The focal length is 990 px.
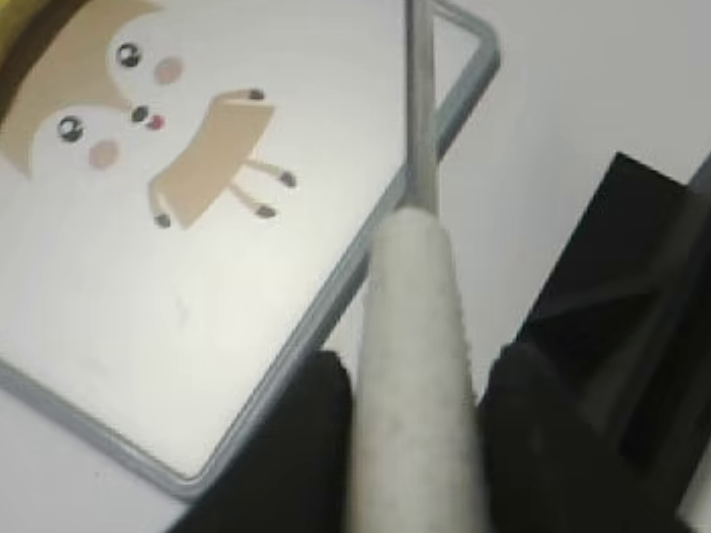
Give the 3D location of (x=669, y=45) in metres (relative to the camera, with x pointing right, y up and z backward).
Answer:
(0.128, 0.090, -0.394)

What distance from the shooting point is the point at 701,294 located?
25.4cm

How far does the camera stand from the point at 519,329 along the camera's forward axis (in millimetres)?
366

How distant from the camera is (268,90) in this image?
39.0 cm

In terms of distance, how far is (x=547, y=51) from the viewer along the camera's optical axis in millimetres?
396

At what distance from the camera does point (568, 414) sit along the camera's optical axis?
100 mm

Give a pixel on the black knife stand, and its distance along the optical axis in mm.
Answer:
(693, 282), 248 mm

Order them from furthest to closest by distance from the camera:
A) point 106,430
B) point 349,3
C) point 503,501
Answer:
1. point 349,3
2. point 106,430
3. point 503,501

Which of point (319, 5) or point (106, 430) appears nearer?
point (106, 430)

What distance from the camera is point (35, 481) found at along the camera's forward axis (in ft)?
1.186

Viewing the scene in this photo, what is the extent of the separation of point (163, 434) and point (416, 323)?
0.262 m

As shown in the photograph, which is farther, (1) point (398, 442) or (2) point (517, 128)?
(2) point (517, 128)

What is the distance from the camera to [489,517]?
0.098 meters

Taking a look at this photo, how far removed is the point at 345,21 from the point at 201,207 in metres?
0.095

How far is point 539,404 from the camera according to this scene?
4.01 inches

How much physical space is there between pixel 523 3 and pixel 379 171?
0.316ft

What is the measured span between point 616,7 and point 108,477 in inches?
10.51

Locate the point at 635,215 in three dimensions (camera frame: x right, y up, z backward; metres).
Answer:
(0.106, 0.019, -0.369)
